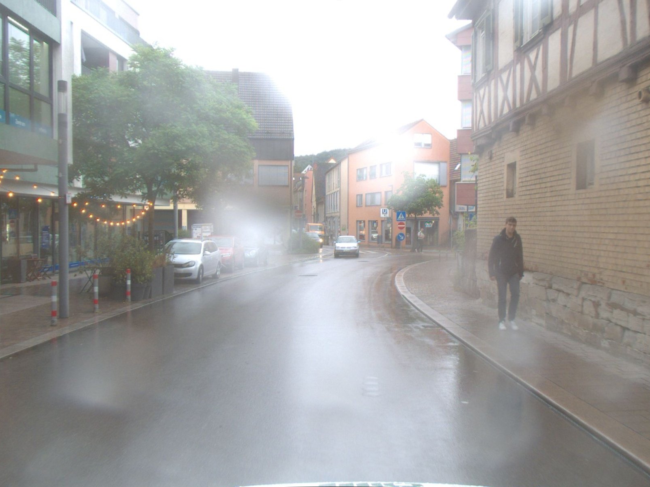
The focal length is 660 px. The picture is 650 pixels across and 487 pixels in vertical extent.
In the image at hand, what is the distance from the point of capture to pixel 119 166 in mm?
17992

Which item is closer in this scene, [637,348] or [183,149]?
[637,348]

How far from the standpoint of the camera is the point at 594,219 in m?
9.19

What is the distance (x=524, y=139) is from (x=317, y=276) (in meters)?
14.1

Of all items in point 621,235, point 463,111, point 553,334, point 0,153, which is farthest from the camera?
point 463,111

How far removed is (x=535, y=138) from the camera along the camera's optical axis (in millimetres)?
11663

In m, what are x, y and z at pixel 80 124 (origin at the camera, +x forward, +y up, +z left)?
(17.68, 3.05, 6.55)

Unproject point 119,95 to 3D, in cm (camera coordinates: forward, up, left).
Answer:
(1760, 376, 550)

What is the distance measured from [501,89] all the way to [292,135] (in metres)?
39.4

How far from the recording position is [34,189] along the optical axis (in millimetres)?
22149

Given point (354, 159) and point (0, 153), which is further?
point (354, 159)

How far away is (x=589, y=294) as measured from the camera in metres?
9.21

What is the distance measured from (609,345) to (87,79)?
15.8m

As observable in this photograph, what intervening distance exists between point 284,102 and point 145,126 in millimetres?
34433

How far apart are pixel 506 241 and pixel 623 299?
9.00 ft

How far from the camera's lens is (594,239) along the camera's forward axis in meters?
9.20

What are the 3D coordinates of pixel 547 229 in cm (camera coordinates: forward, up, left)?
(1102, 23, -377)

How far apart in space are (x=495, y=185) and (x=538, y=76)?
11.3 ft

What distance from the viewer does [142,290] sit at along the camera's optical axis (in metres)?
16.7

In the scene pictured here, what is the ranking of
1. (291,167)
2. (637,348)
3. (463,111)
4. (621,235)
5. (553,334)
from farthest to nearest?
(291,167)
(463,111)
(553,334)
(621,235)
(637,348)

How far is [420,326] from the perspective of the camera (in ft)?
38.1

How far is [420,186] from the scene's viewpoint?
5419 cm

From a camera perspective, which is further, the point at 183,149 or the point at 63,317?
the point at 183,149
